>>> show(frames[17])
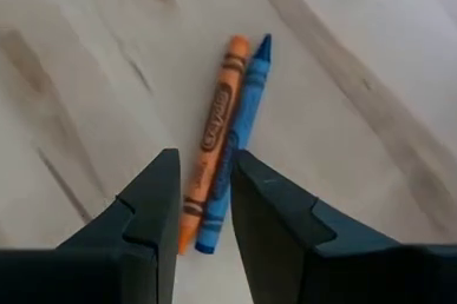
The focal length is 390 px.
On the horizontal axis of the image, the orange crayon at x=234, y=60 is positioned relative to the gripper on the right.
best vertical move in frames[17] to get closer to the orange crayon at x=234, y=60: up
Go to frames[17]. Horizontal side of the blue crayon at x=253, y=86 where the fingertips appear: left
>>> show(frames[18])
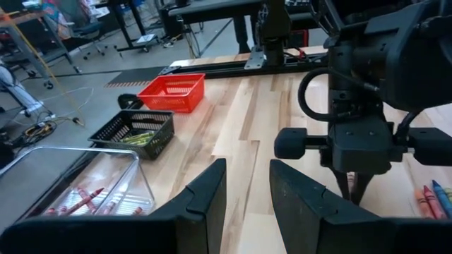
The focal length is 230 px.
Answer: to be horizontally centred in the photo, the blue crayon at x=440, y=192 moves left.
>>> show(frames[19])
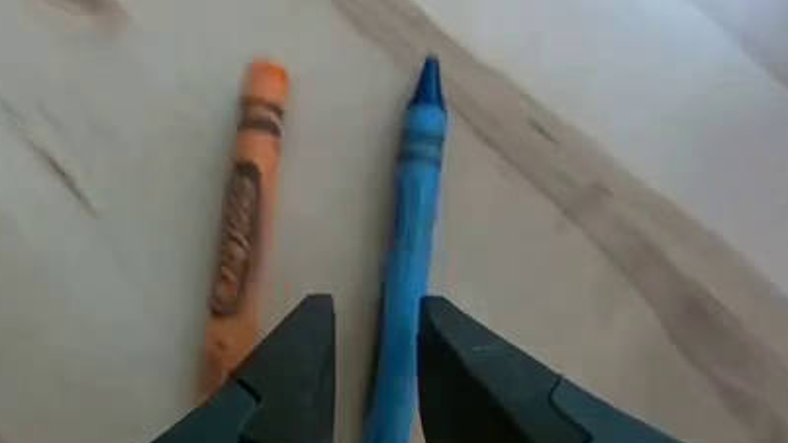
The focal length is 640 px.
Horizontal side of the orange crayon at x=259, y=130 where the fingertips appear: right
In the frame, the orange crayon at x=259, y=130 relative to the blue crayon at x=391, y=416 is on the left.
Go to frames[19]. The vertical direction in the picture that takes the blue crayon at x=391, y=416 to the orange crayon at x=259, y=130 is up.
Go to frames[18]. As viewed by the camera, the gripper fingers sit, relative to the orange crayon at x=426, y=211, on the left.
